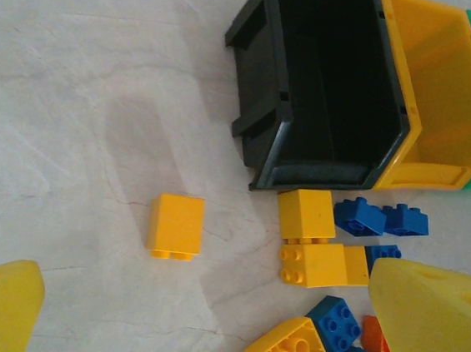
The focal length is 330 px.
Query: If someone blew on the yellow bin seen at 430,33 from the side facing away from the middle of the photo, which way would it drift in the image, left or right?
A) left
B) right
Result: A) left
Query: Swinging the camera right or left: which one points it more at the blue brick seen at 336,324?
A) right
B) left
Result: A) right
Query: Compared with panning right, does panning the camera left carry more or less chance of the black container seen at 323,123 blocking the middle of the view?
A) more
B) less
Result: B) less
